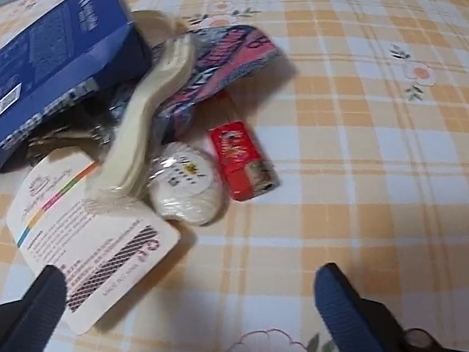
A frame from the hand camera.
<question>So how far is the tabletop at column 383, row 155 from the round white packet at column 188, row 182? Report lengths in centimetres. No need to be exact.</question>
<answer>approx 11 centimetres</answer>
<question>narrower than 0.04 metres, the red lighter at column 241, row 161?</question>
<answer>yes</answer>
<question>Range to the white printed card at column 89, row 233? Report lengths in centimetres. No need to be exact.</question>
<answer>The white printed card at column 89, row 233 sits about 17 centimetres away.</answer>
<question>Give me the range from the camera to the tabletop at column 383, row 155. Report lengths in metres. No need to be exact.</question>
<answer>That's 0.17 metres.</answer>
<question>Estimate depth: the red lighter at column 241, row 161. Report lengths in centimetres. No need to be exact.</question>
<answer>That's 18 centimetres.</answer>
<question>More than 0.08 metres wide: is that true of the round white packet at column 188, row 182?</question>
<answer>no</answer>
